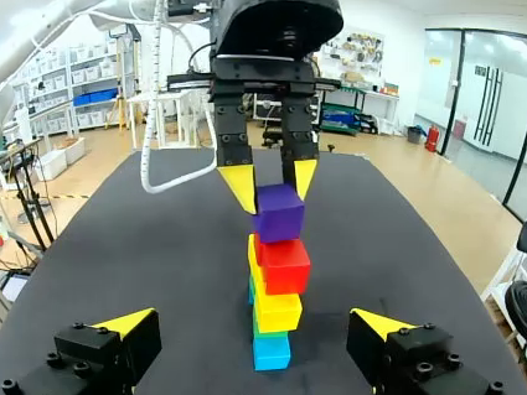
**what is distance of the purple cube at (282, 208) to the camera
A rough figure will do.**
7 inches

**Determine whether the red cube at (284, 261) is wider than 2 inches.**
no

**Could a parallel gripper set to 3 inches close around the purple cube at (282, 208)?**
yes

